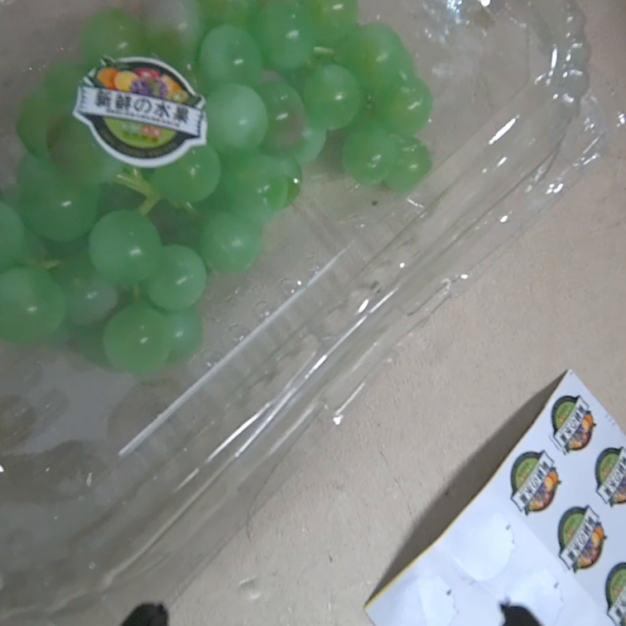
Operator: What's the minimum gripper opening that fits around the round fruit label at x=140, y=105, in centimeters? Tell me briefly.
Robot: Best guess: 2.1 cm.
Operator: What is the distance between the camera and the round fruit label at x=140, y=105, in centimeters? Answer in a sentence.
Robot: I'd estimate 11.0 cm.
